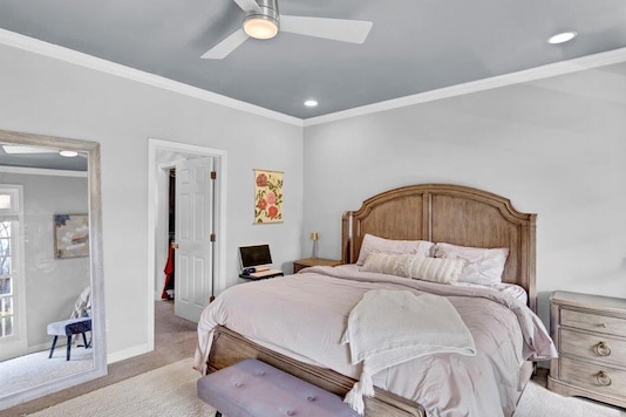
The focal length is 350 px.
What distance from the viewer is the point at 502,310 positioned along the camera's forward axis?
2.44 metres

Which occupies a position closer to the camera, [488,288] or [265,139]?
[488,288]

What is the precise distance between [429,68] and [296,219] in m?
2.68

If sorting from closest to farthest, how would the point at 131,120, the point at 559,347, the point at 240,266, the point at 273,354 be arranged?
the point at 273,354 → the point at 559,347 → the point at 131,120 → the point at 240,266

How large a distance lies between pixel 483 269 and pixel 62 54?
404 centimetres

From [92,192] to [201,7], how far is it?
183 centimetres

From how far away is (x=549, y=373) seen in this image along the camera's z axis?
9.76 feet

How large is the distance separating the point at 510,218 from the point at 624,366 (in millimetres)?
1363

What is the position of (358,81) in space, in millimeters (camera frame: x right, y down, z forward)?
(451, -1284, 3593)

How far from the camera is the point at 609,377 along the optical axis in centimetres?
262

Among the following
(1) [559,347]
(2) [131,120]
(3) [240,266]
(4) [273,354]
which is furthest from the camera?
(3) [240,266]

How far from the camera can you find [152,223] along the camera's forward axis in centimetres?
349

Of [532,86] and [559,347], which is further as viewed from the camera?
[532,86]

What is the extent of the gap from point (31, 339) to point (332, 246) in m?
3.32

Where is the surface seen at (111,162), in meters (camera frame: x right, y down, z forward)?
(-1.84, -0.42, 3.18)

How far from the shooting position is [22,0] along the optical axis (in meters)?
2.16

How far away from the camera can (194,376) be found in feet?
9.89

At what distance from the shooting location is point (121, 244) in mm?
3258

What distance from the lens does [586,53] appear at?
9.82 feet

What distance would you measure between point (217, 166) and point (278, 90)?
1.15 meters

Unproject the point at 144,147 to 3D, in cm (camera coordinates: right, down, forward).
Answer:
(-165, -60, 341)

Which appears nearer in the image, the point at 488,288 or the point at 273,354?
the point at 273,354

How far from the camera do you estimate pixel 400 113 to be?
167 inches
